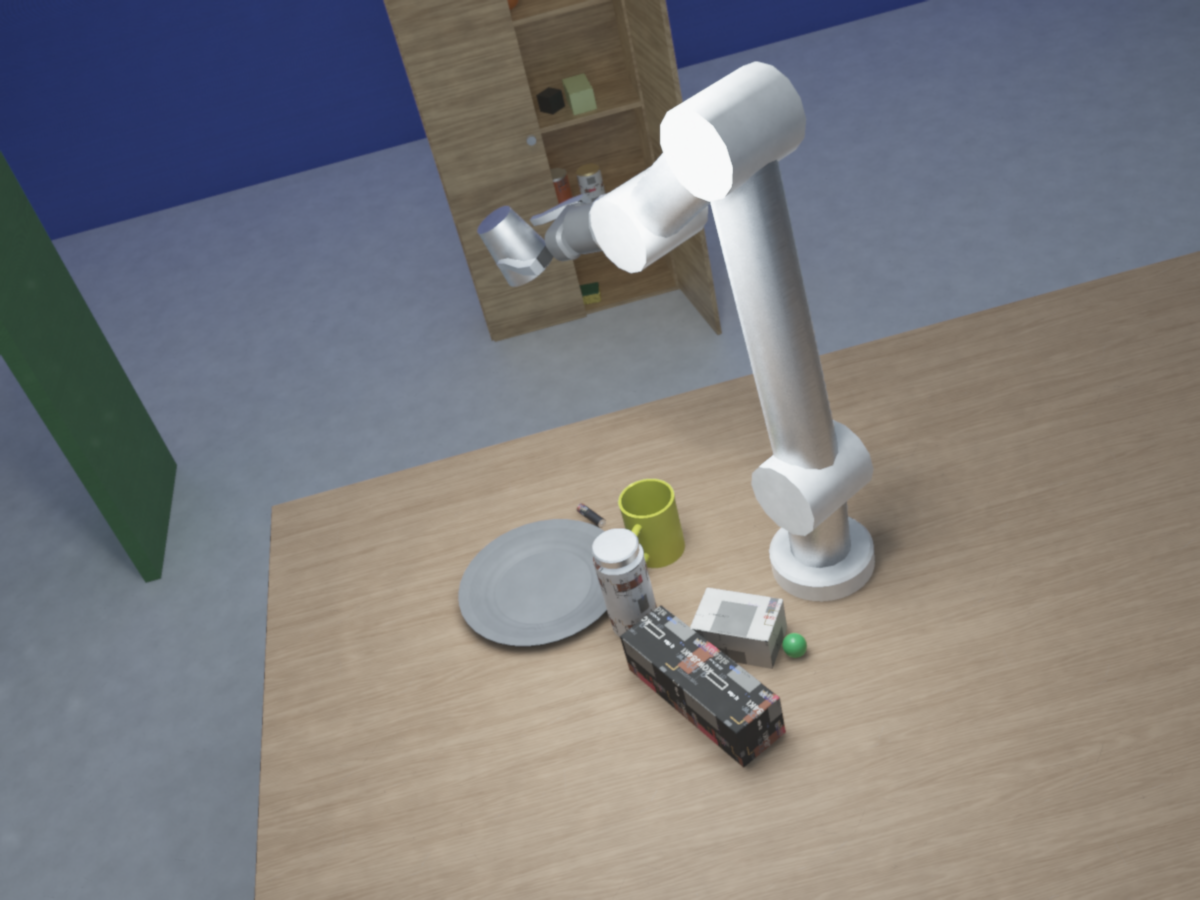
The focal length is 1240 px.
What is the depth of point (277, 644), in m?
1.678
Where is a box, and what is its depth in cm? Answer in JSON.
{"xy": [704, 685], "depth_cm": 139.9}
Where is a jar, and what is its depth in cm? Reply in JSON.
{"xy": [623, 578], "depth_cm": 147.8}
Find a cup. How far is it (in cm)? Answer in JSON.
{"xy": [510, 241], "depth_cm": 169.8}
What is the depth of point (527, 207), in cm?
339.2
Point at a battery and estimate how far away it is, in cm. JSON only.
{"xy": [591, 515], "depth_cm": 172.5}
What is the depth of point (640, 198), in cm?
143.6
